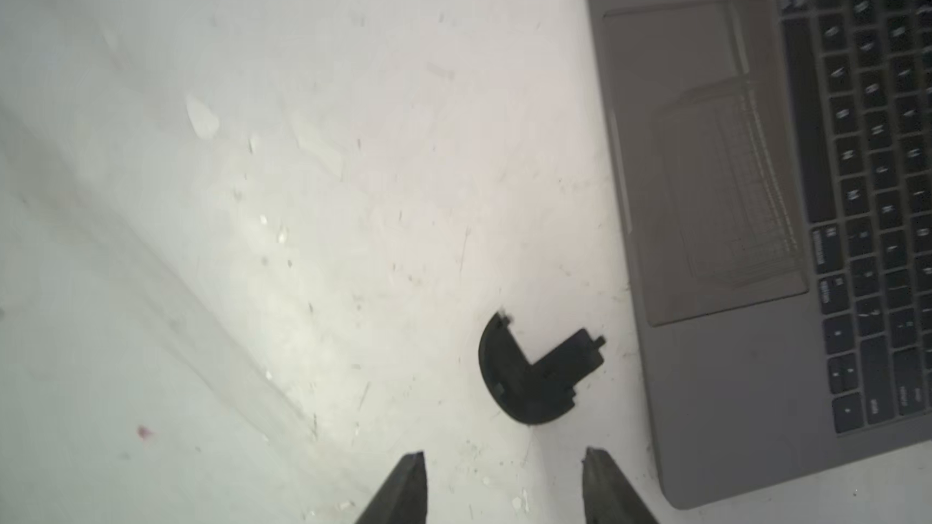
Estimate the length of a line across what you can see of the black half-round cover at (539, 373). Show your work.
True size: about 5.0 cm
Endpoints: (479, 361), (579, 381)
Apparent size = sqrt((579 - 479)^2 + (381 - 361)^2) = 102 px
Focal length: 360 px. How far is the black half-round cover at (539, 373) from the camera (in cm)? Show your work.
Distance from the camera = focal length * true size / apparent size = 360 * 5.0 / 102 = 17.6 cm
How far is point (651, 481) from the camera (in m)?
0.183
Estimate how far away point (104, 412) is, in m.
0.155
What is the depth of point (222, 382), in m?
0.160
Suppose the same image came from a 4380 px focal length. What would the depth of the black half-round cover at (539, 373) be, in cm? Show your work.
Distance from the camera = focal length * true size / apparent size = 4380 * 5.0 / 102 = 214.7 cm
